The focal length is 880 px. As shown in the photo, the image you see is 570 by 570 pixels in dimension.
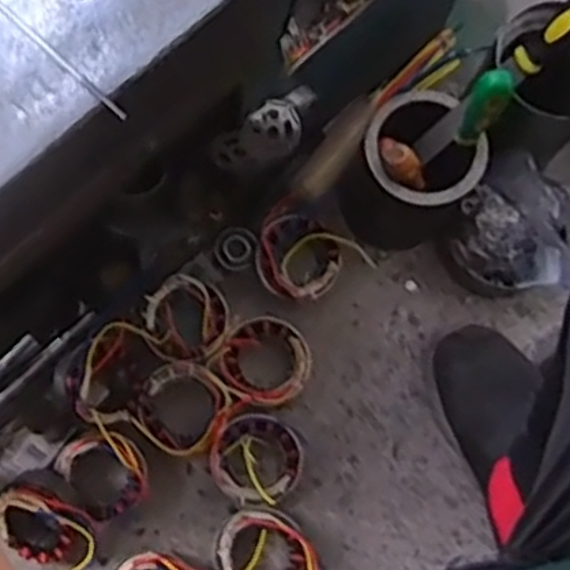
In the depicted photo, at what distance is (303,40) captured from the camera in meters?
0.723

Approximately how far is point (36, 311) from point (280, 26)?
1.230ft

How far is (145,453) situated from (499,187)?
43.9 centimetres

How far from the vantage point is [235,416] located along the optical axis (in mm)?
864

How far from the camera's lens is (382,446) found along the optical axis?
908 millimetres

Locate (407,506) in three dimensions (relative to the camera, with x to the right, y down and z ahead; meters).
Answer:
(0.122, 0.224, 0.896)

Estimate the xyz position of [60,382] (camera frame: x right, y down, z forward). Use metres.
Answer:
(-0.214, 0.093, 0.820)

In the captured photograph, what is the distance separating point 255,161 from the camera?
2.427ft

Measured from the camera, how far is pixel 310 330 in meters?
0.929

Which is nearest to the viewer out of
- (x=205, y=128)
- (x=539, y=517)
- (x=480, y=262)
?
(x=539, y=517)

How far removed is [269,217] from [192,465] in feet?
0.880

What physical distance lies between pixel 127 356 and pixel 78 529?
0.570 ft

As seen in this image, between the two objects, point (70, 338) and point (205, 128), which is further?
point (70, 338)

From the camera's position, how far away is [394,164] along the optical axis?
0.803 metres

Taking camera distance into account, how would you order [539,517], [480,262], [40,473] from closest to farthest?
[539,517]
[40,473]
[480,262]

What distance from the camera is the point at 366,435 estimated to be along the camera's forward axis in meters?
0.910

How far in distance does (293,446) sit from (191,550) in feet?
0.476

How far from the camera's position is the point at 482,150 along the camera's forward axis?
83.2cm

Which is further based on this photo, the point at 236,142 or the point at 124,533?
the point at 124,533

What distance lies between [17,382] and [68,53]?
418 mm

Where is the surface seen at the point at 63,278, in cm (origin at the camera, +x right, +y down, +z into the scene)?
(-21.3, -0.6, 83.0)

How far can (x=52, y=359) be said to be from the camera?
2.725ft

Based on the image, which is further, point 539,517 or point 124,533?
point 124,533
